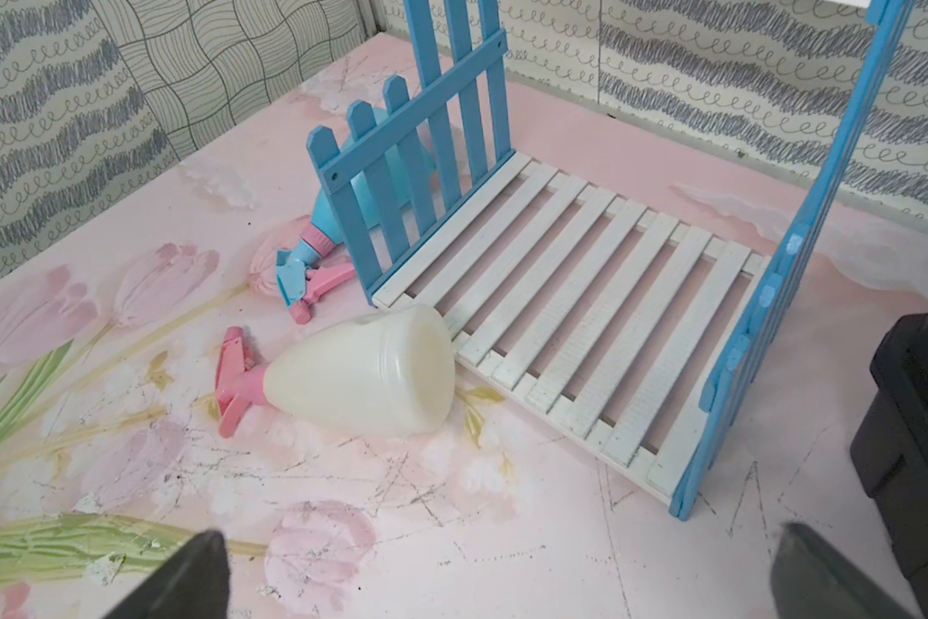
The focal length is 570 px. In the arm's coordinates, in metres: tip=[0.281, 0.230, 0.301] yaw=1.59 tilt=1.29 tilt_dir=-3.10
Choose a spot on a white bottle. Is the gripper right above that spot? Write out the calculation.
White bottle: at (367, 379)
Going straight down, the gripper lands: below the image
Gap right in the image ≈ -0.102 m
Gap up in the image ≈ 0.175 m
Image right, in the arm's axes = (cos(yaw), sin(yaw)) = (cos(1.59), sin(1.59)) = (-0.019, 1.000)
Image up, in the arm's axes = (-sin(yaw), cos(yaw)) = (-1.000, -0.019)
Move = gap right * image right + gap up * image up = -0.102 * (-0.019, 1.000) + 0.175 * (-1.000, -0.019) = (-0.173, -0.105) m
Goal = tip + move = (0.281, 0.230) + (-0.173, -0.105) = (0.108, 0.125) m
Length of the move = sqrt((-0.173)^2 + (-0.105)^2) = 0.202 m
Lined up (within 0.02 m)? 0.202 >= 0.02, so no
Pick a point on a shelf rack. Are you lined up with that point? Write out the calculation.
Shelf rack: at (543, 290)
Going straight down, the gripper lands: below the image
Gap right in the image ≈ 0.017 m
Gap up in the image ≈ 0.287 m
Image right, in the arm's axes = (cos(yaw), sin(yaw)) = (cos(1.59), sin(1.59)) = (-0.019, 1.000)
Image up, in the arm's axes = (-sin(yaw), cos(yaw)) = (-1.000, -0.019)
Move = gap right * image right + gap up * image up = 0.017 * (-0.019, 1.000) + 0.287 * (-1.000, -0.019) = (-0.287, 0.012) m
Goal = tip + move = (0.281, 0.230) + (-0.287, 0.012) = (-0.006, 0.242) m
Length of the move = sqrt((-0.287)^2 + 0.012^2) = 0.287 m
Lined up (within 0.02 m)? 0.287 >= 0.02, so no
